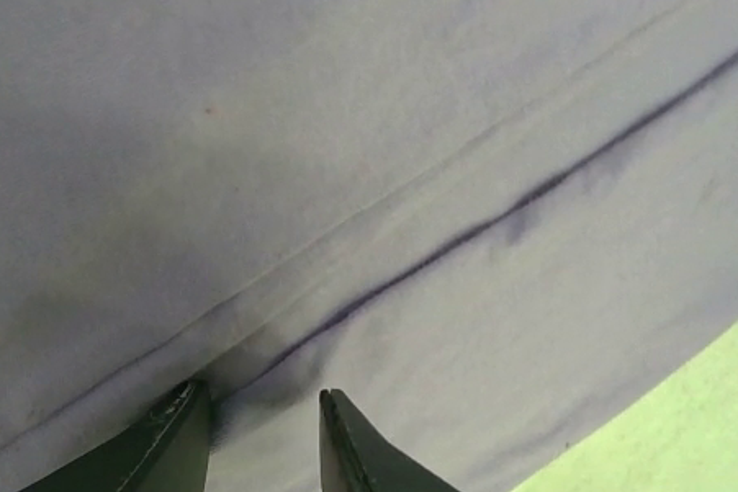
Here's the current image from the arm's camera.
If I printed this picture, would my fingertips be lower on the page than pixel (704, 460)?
No
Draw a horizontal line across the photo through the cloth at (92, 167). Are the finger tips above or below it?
Below
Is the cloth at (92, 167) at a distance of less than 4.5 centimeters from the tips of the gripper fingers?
No
